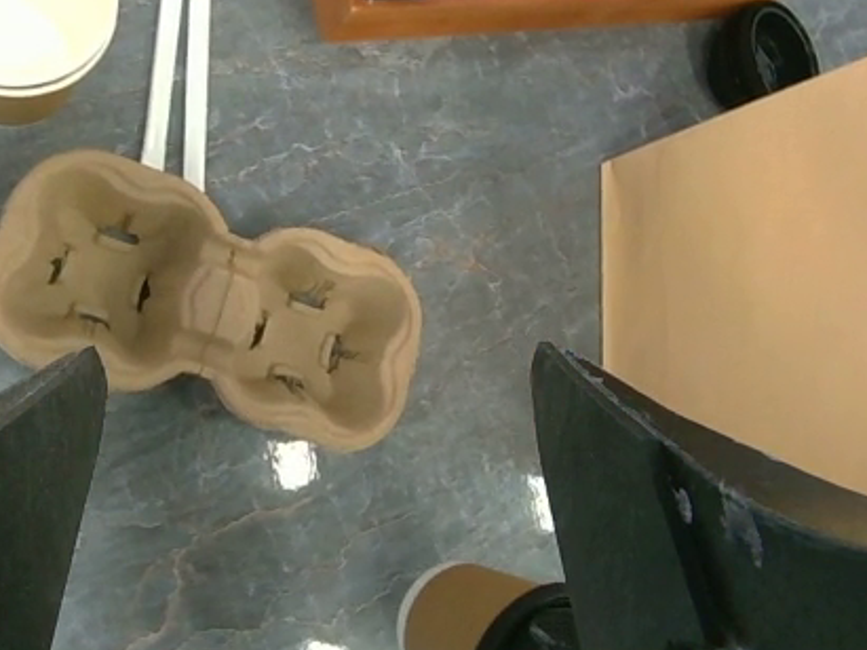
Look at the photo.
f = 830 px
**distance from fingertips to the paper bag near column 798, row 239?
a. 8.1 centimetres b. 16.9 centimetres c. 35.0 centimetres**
c

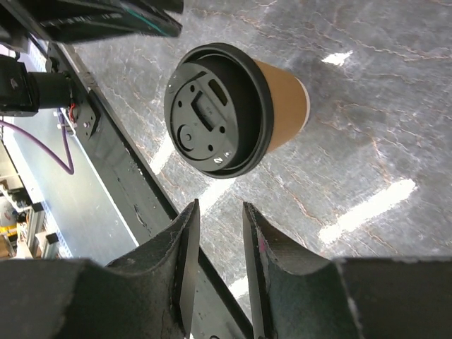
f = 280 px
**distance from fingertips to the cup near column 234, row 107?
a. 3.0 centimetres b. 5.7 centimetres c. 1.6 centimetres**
b

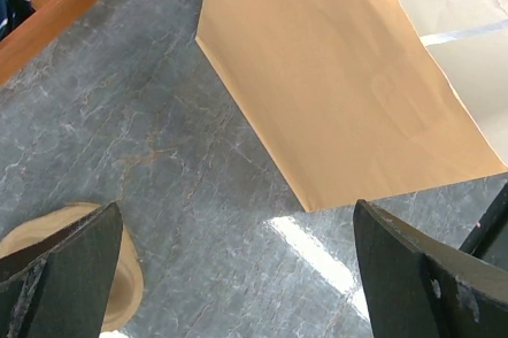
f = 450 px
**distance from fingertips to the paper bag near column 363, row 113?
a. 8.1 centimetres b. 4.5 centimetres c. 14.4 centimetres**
c

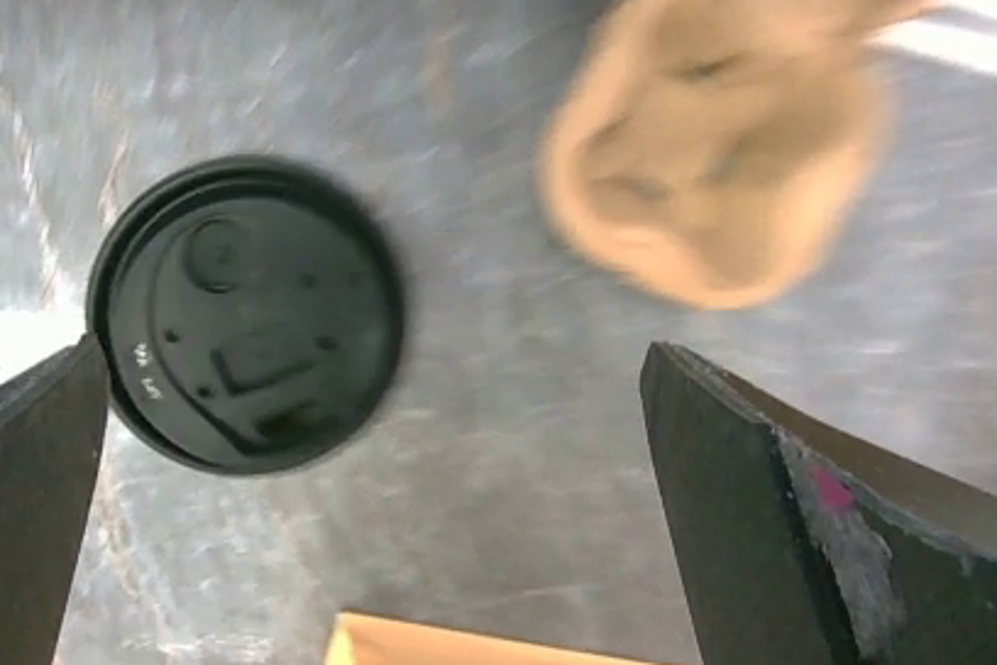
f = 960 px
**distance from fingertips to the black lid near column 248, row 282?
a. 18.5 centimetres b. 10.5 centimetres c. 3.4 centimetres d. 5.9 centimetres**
b

